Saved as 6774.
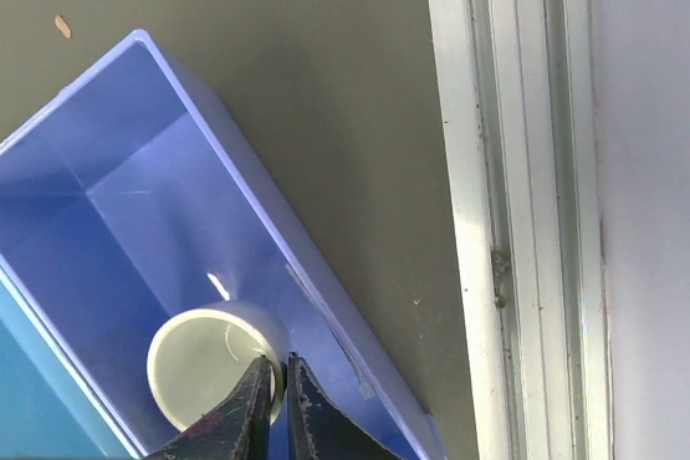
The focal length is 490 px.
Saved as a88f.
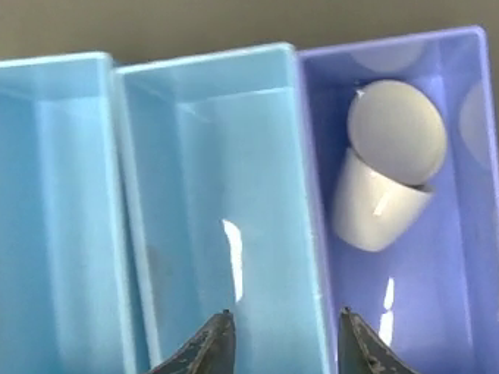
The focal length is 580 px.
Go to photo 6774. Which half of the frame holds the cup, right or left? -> left
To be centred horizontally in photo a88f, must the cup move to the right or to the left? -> left
